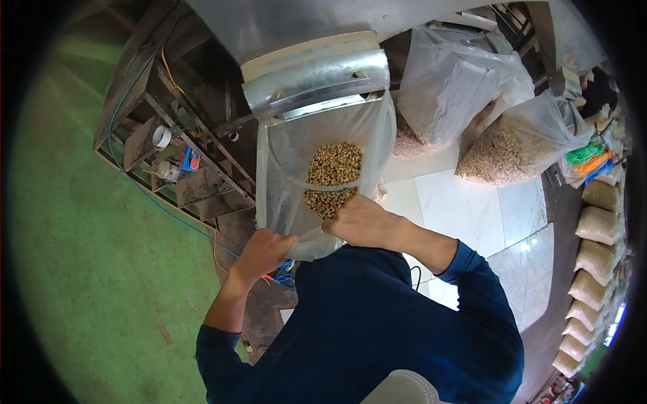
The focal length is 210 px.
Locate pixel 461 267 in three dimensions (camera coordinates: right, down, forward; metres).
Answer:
(0.242, 0.115, 0.296)

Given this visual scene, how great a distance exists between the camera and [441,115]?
2.448 feet

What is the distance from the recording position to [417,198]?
55.42 inches

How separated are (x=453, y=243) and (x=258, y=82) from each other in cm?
49.9

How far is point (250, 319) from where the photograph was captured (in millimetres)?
1526

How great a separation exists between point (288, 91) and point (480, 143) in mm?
1425

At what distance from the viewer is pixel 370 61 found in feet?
1.151

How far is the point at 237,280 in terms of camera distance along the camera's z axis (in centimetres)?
35.1

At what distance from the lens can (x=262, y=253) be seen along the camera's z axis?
1.201 feet

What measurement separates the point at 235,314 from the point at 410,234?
354mm

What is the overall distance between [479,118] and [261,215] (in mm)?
1861

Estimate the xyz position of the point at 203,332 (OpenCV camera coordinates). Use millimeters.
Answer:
(-258, 275, 321)

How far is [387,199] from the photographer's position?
1.409 metres

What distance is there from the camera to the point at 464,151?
1.382 metres

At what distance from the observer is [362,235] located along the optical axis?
329 millimetres

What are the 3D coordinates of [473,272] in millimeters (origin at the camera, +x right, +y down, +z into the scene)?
(261, 123, 281)

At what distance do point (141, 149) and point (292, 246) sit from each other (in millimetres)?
957

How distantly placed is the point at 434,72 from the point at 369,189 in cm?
58.5
